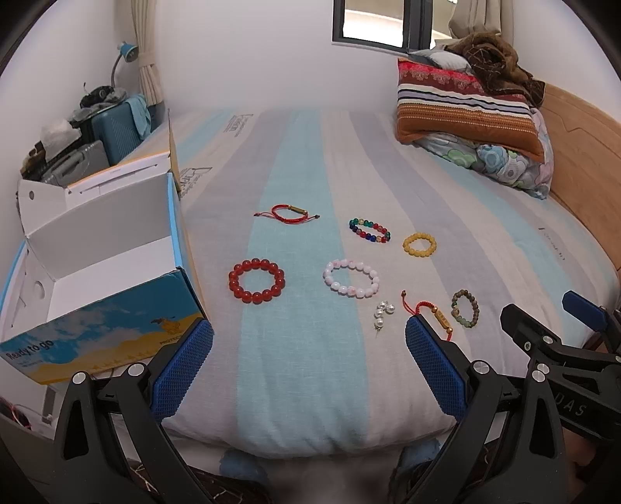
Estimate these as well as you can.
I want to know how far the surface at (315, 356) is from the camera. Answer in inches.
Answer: It's about 9.7 in away.
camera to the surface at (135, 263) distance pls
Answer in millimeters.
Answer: Depth: 320 mm.
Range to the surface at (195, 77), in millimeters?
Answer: Roughly 919 mm from the viewpoint.
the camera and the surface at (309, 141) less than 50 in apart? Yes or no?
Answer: Yes.
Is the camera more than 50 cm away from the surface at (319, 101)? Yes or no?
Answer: Yes.
